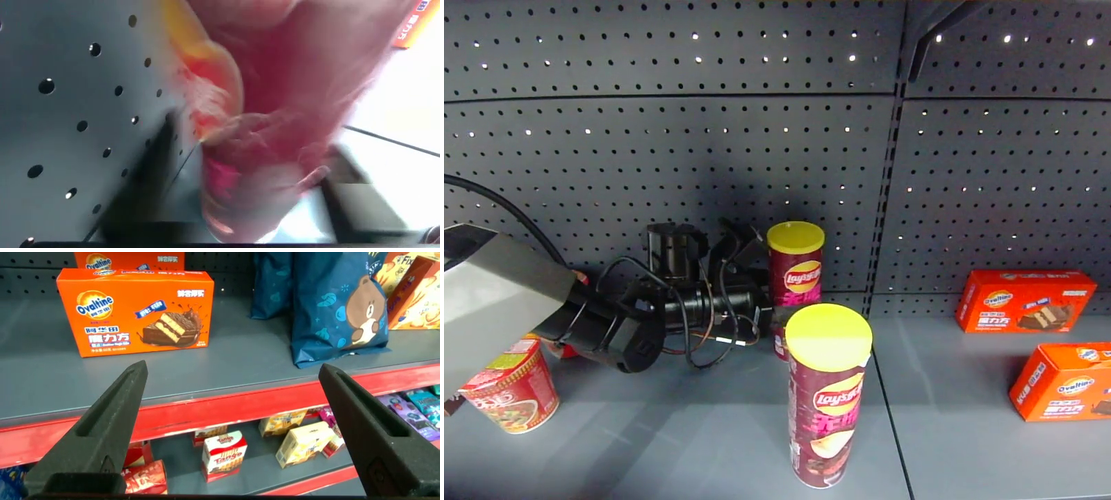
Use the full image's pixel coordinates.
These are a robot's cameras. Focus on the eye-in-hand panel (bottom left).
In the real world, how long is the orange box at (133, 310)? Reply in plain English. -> Best guess, 175 mm.
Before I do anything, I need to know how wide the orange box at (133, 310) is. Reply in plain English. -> Best guess: 106 mm.
